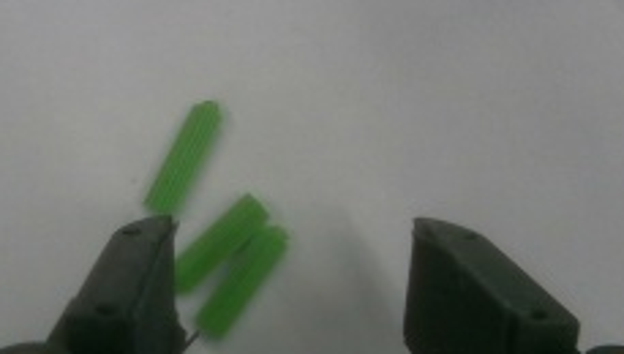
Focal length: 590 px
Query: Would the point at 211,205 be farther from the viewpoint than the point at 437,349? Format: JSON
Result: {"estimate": true}
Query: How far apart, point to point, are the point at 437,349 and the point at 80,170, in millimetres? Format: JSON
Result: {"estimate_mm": 78}
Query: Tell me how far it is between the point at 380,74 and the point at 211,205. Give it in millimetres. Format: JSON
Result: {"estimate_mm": 45}
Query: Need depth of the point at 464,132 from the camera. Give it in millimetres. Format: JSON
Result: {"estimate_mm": 130}
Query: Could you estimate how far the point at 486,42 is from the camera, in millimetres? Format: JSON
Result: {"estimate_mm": 135}
